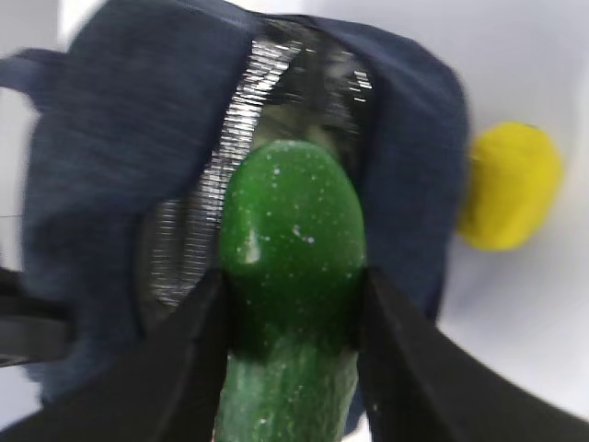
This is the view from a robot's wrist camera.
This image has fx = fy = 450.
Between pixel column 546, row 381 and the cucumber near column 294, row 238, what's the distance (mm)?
220

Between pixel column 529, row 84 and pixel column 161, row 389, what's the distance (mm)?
247

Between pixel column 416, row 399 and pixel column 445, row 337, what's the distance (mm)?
17

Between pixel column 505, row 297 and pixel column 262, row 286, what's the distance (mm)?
206

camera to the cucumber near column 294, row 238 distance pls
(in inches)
4.2

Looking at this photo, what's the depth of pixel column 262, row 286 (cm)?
10.7

